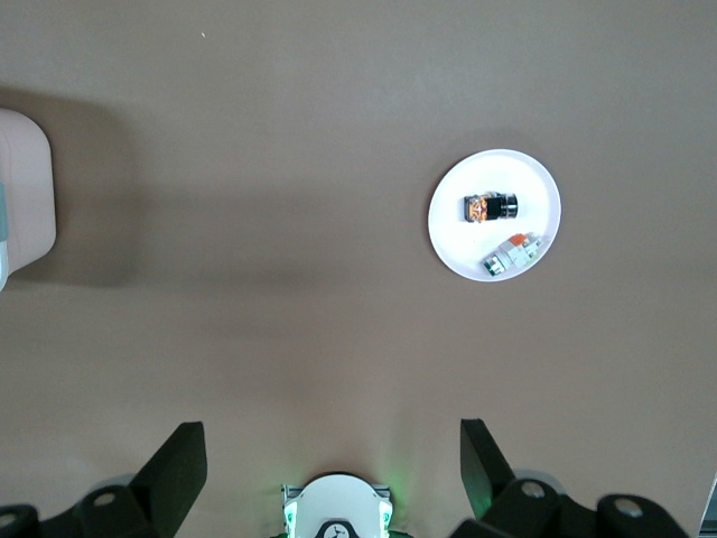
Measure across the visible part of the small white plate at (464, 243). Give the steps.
True size ≈ 18.5 cm
Edges: (445, 264), (543, 166)
Size in pixels = √((543 − 445)² + (264 − 166)²) = 139 px
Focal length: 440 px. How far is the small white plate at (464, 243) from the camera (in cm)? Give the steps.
Distance from the camera = focal length × true size / size in pixels = 440 × 18.5 / 139 = 58.6 cm
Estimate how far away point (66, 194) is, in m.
0.591
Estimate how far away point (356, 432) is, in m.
0.721
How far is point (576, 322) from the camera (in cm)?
66.7
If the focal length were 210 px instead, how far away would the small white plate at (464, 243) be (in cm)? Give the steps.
Distance from the camera = focal length × true size / size in pixels = 210 × 18.5 / 139 = 27.9 cm
